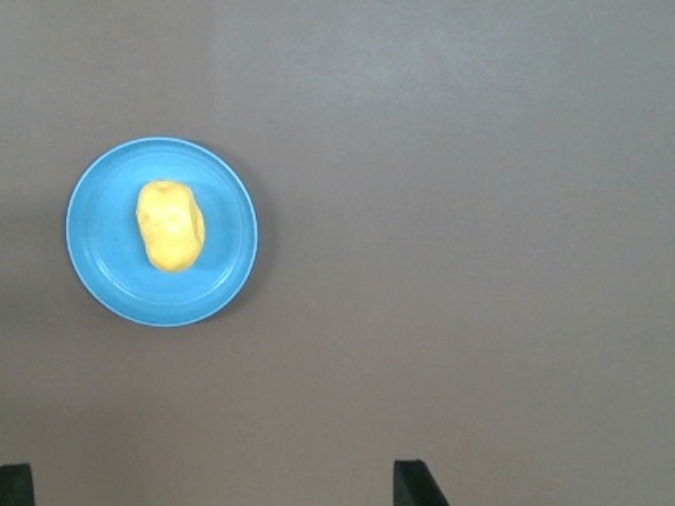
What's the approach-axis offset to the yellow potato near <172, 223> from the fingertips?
43.7 cm

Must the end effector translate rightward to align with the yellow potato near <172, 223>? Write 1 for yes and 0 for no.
0

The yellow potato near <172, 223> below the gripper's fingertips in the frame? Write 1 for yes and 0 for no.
0

